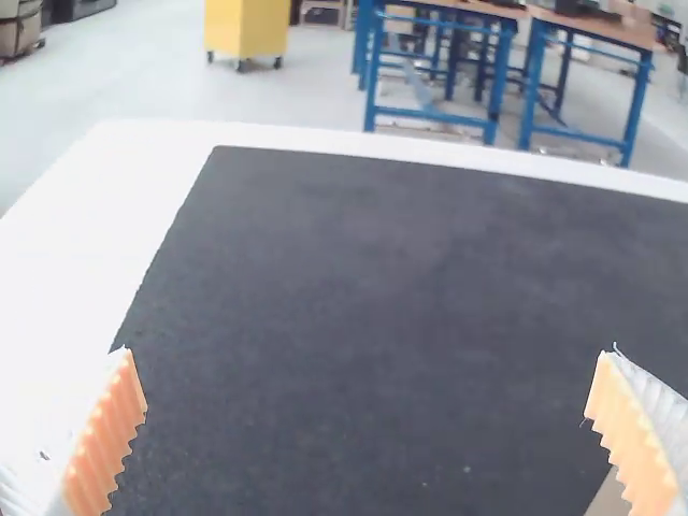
Operator: Which one is more in the foreground, the point at [367, 163] or the point at [340, 36]?
Robot: The point at [367, 163].
Operator: Verify: the point at [445, 312] has smaller depth from the camera than the point at [29, 129]. Return a boolean.
Robot: True
Operator: Can you estimate how far the point at [367, 163] is from the point at [311, 46]?
Robot: 560 centimeters.
Operator: Say the depth of the point at [118, 97].
Robot: 410 centimeters.
Operator: Say which is more distant from the camera: the point at [94, 79] or the point at [311, 46].
Robot: The point at [311, 46].
Operator: How far is the point at [29, 129] from the point at [340, 36]?
Robot: 421 centimeters.
Operator: Can you estimate how far the point at [445, 312] is from the point at [118, 97]?
Robot: 430 centimeters.
